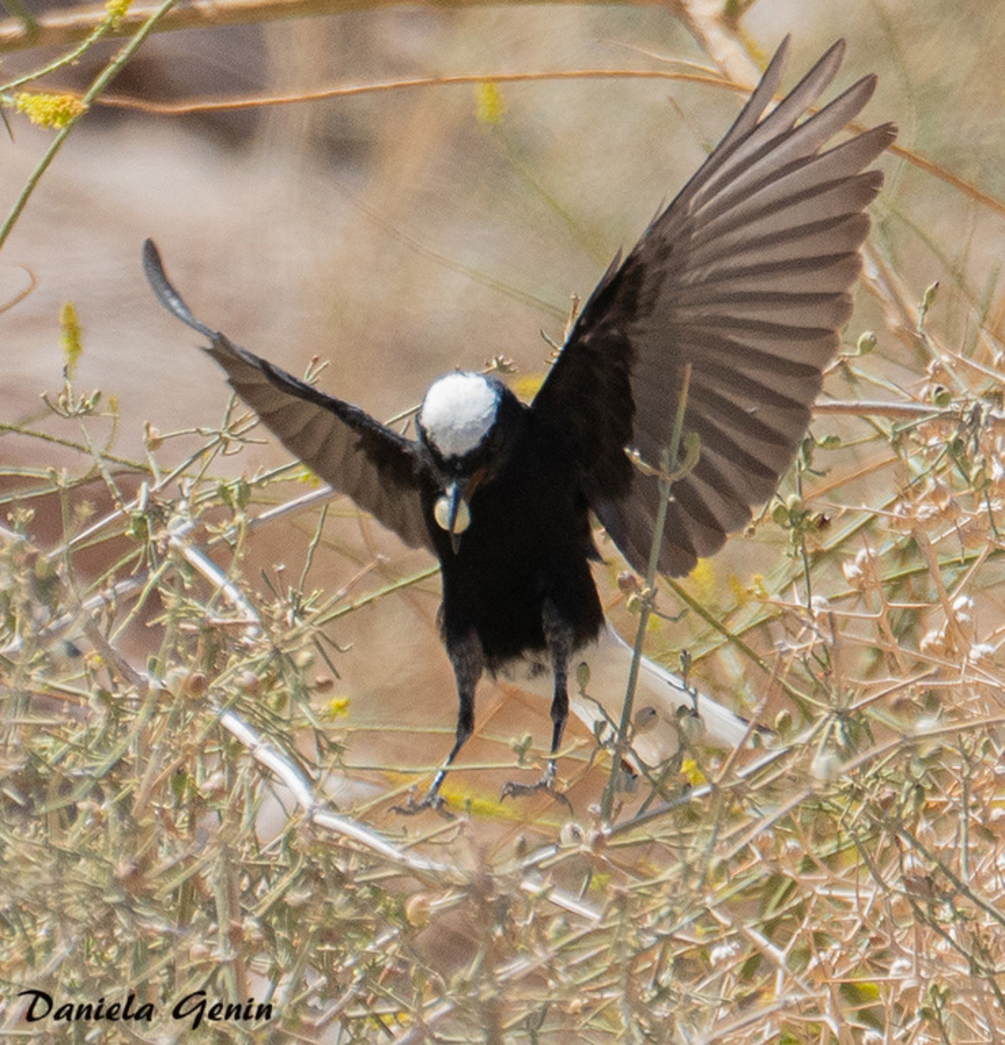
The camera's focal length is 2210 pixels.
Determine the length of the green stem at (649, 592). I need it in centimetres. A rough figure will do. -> 12 cm.
